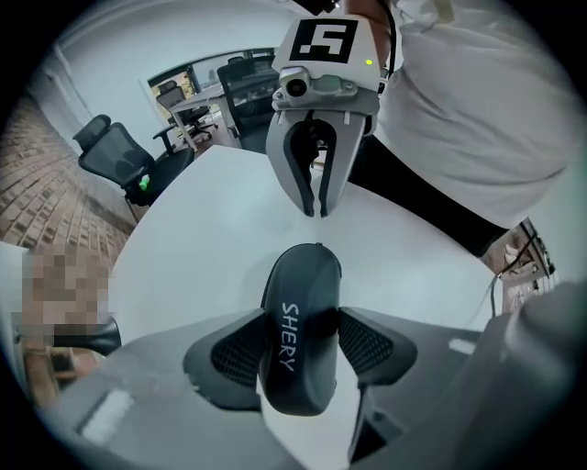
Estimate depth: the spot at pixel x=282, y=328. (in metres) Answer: 0.097 metres
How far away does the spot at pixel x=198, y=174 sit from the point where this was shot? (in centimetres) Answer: 25.5 centimetres
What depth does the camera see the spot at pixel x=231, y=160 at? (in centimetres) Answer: 26.4 centimetres
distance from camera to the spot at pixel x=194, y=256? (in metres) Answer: 0.178 metres
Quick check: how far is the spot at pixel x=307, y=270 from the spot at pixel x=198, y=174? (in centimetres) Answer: 31.6 centimetres
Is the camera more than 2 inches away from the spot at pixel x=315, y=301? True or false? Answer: true
